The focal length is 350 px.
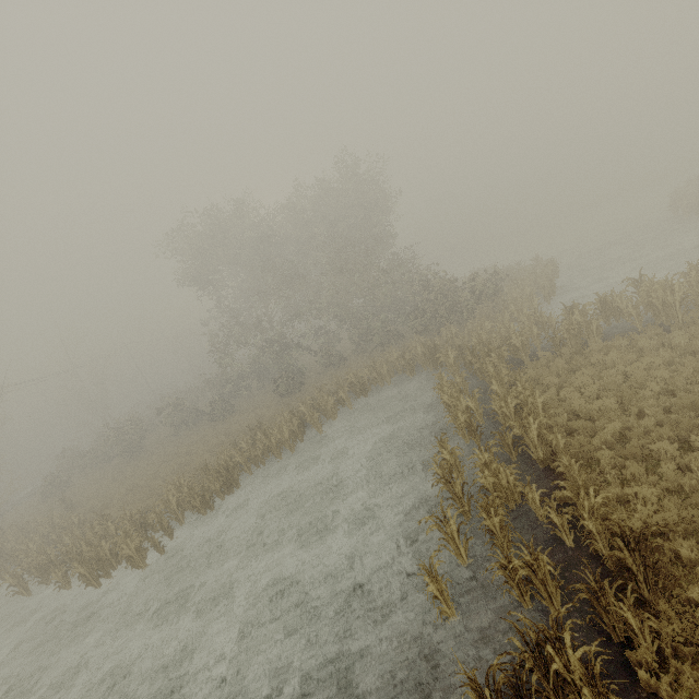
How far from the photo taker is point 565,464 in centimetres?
843

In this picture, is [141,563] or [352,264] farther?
[352,264]

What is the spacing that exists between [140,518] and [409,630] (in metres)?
14.4

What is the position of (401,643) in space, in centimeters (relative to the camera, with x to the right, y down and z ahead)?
(109, 617, 732)

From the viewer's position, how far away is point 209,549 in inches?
543

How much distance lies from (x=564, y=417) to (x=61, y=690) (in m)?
17.2

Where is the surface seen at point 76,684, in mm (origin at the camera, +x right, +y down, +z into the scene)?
(-8059, 9900, 10336)

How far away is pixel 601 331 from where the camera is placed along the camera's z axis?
15.6m

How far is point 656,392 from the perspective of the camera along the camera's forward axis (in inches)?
404

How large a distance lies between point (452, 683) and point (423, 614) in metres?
1.44

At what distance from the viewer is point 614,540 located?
606 centimetres

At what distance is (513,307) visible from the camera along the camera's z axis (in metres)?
21.0

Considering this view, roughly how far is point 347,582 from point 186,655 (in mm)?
4899

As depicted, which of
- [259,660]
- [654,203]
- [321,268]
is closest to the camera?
[259,660]

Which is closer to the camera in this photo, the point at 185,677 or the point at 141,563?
the point at 185,677

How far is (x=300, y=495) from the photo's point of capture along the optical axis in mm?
14578

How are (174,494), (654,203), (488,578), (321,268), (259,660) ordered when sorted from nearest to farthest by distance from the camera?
(488,578) < (259,660) < (174,494) < (321,268) < (654,203)

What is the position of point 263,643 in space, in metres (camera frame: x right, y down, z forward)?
(-2.17, 7.44, 8.84)

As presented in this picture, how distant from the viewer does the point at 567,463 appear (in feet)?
27.9

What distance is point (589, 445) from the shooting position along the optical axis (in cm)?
938

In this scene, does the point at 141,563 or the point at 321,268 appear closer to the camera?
the point at 141,563

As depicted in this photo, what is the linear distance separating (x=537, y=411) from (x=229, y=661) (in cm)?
1093
